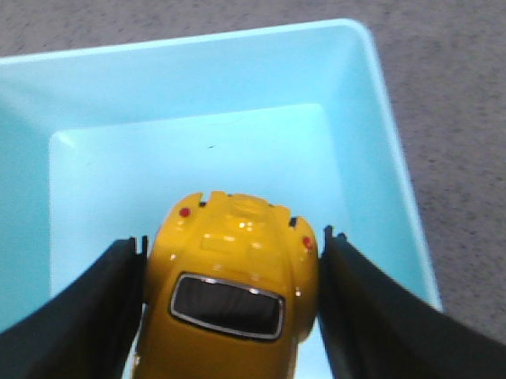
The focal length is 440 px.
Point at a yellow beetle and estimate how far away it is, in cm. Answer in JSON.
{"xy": [210, 353], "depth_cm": 9.5}
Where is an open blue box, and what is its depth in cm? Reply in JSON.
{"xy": [174, 78], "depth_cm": 29.2}
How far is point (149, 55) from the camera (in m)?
0.264
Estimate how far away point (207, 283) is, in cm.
9.9
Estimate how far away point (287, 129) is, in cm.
34.7
